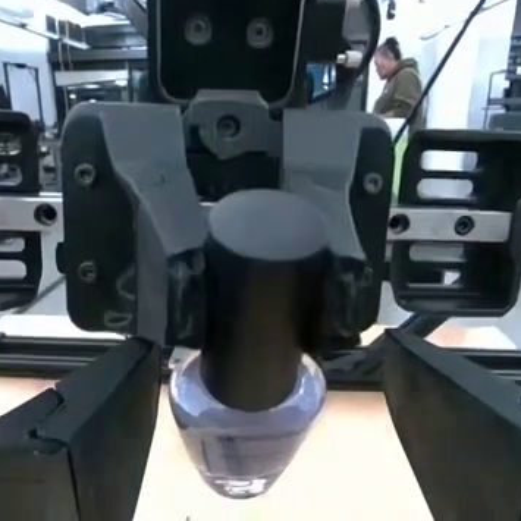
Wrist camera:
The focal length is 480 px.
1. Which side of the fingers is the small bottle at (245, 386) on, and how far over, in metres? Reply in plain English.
0.007 m to the left, more or less.
